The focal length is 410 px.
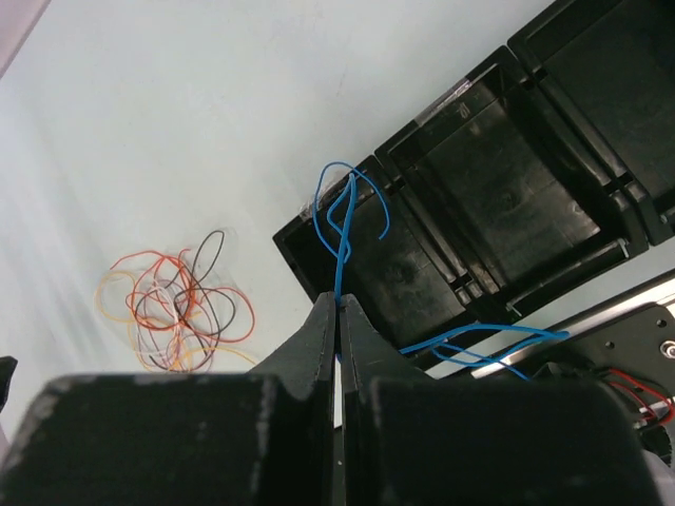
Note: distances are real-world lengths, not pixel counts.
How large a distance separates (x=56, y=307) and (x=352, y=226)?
0.52m

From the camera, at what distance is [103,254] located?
58.1 cm

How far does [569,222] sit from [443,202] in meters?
0.11

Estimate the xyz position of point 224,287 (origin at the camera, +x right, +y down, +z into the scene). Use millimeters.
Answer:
(-143, 38, 501)

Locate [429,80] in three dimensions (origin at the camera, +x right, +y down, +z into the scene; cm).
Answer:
(8.1, -16.3, 38.2)

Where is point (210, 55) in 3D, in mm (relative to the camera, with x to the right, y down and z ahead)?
(-153, -233, 476)

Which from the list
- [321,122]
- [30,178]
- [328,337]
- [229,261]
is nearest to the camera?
[328,337]

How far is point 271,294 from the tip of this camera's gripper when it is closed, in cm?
33.7

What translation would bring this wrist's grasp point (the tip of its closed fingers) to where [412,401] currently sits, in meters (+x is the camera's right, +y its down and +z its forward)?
(0.007, -0.005, -0.117)

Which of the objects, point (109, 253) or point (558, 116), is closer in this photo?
point (558, 116)

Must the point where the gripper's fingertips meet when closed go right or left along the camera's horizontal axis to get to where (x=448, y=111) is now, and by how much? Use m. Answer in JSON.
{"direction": "right", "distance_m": 0.083}

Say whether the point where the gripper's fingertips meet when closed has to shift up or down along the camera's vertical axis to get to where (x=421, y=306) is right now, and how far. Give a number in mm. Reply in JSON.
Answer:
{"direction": "down", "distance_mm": 33}

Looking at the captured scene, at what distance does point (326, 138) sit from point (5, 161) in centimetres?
56.8

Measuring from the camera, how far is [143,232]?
546 mm

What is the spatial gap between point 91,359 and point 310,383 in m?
0.67

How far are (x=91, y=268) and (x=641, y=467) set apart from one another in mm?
686

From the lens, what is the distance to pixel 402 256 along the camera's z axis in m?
0.41

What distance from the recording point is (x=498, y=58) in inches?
11.21

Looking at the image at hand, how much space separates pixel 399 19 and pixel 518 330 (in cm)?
30.7

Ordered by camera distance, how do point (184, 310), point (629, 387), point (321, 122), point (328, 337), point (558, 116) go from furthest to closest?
point (184, 310) > point (321, 122) > point (629, 387) > point (558, 116) > point (328, 337)

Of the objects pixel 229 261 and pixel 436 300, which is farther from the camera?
pixel 229 261

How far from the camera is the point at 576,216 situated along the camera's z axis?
346 mm

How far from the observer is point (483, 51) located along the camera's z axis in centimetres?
36.1

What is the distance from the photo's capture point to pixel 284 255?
0.37 metres

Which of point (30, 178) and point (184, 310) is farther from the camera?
point (30, 178)

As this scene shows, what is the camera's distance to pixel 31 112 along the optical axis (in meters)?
0.61

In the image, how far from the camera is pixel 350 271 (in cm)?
43.1
